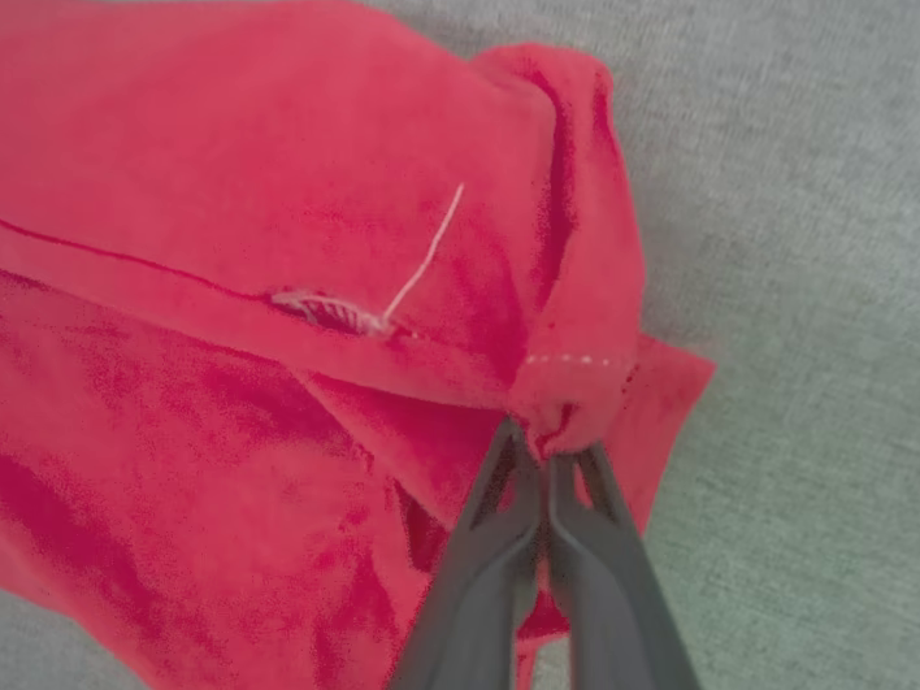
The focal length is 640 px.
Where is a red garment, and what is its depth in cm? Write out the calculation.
Location: (278, 216)
Endpoints: (135, 671), (223, 3)
Span in pixels = √((223 - 135)² + (671 - 3)²) = 674 px
Real span ≈ 16.4 cm
Distance = focal length × real span / span in pixels = 640 × 16.4 / 674 = 15.6 cm
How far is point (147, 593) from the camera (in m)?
0.16
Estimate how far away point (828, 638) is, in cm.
13.1
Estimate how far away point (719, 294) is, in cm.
13.6
